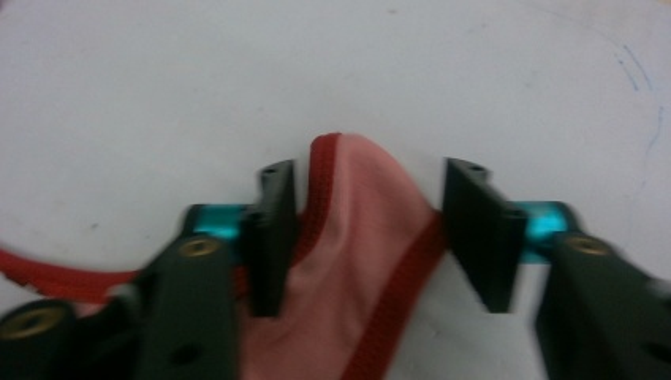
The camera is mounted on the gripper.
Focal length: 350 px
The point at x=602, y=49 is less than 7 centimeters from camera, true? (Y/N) N
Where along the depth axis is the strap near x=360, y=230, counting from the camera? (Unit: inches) 3.6 inches
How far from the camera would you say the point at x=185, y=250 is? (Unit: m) 0.065 meters
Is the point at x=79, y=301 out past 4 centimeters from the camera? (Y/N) Y
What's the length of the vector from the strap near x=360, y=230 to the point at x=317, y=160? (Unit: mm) 23 millimeters
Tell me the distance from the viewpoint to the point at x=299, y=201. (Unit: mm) 97 millimeters
